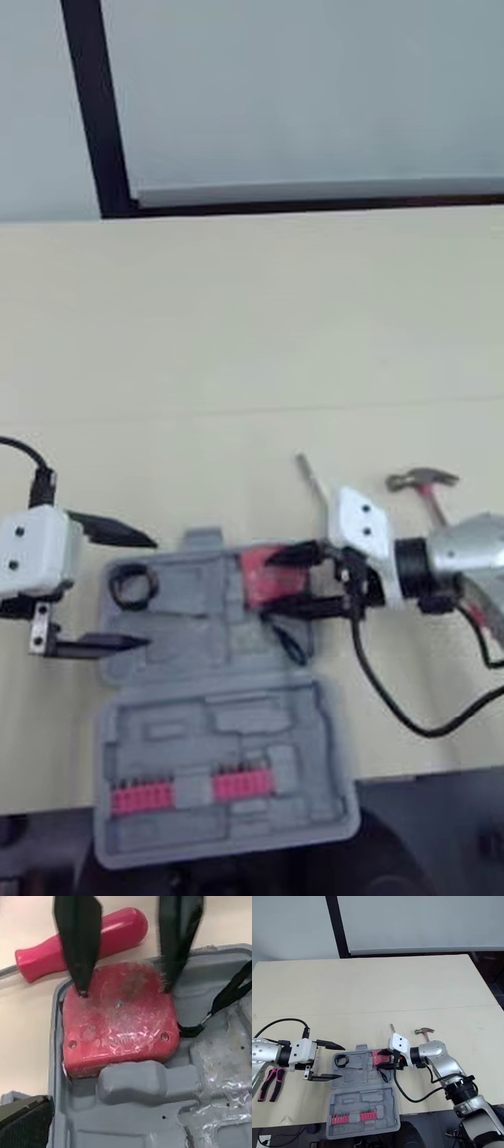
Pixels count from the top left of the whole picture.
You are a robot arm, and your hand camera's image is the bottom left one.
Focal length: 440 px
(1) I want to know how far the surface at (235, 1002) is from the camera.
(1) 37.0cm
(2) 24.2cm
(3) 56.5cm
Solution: (2) 24.2cm
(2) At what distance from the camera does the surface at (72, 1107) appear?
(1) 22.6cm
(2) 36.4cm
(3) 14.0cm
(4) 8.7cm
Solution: (1) 22.6cm
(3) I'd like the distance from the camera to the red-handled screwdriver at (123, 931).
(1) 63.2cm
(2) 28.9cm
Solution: (2) 28.9cm
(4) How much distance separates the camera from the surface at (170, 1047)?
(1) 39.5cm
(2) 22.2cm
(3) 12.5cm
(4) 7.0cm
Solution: (2) 22.2cm
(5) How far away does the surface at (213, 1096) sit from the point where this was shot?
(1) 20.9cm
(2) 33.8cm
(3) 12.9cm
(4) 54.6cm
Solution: (1) 20.9cm
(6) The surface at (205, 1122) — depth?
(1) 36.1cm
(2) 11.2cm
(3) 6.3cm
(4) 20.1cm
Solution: (4) 20.1cm
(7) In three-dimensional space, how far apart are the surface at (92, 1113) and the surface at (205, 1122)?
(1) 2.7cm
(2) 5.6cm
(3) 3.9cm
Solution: (2) 5.6cm
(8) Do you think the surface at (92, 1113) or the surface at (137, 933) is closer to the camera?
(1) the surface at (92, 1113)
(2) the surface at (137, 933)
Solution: (1) the surface at (92, 1113)
